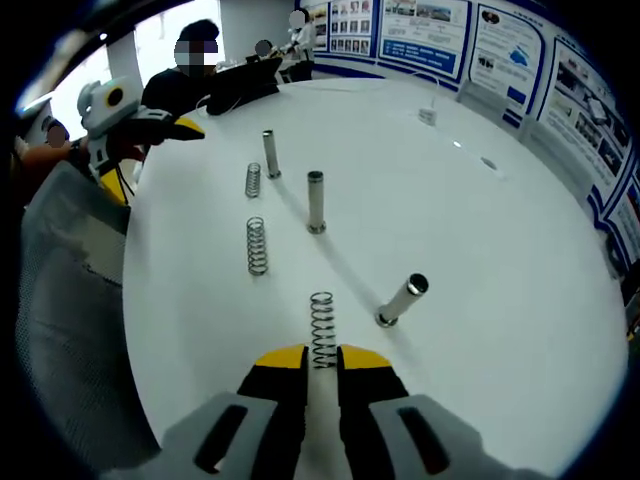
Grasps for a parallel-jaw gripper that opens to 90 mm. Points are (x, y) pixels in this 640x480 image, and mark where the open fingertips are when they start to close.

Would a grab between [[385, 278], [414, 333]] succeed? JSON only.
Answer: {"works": true}

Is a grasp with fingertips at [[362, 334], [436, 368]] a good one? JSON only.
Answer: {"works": false, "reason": "misses"}

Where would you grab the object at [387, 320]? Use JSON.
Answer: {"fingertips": [[379, 285], [418, 323]]}

